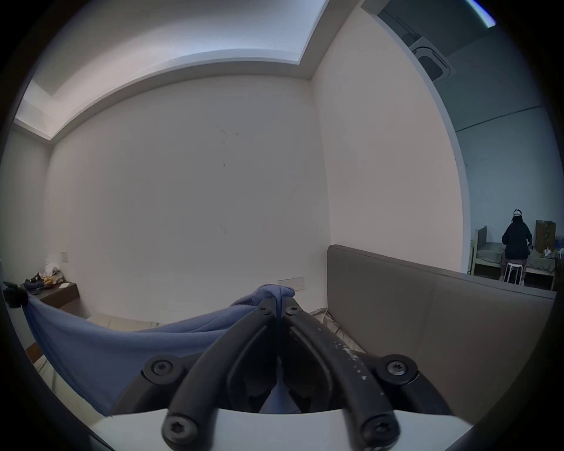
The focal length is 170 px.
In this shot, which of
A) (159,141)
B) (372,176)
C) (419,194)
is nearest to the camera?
(419,194)

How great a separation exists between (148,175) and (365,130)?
4.282ft

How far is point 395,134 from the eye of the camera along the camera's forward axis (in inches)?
18.85

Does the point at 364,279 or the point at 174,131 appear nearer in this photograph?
the point at 364,279

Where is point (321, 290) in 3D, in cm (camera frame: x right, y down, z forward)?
(27.5, 45.4, 108.9)

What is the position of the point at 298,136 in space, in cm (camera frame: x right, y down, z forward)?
(11.5, -61.5, 103.9)

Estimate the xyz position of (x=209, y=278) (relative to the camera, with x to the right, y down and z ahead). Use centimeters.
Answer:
(-45.0, 32.6, 94.1)

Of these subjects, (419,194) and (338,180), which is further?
(338,180)

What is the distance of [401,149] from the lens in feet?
1.544

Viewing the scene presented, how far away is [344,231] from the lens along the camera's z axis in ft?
3.067

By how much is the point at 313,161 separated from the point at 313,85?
0.715 meters

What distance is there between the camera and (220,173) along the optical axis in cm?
94.7

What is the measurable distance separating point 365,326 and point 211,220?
1003 mm

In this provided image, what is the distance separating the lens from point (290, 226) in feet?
3.408

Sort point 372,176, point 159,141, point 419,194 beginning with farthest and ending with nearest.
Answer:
point 159,141 → point 372,176 → point 419,194

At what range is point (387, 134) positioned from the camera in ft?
1.718

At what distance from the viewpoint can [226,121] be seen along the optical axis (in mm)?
941

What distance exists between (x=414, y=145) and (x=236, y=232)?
972 millimetres

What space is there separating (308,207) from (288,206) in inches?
5.21

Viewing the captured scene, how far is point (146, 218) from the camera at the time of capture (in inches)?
33.42

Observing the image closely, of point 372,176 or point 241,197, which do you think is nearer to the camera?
point 372,176

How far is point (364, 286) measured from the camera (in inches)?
25.63

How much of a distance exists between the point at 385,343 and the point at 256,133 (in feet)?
4.360
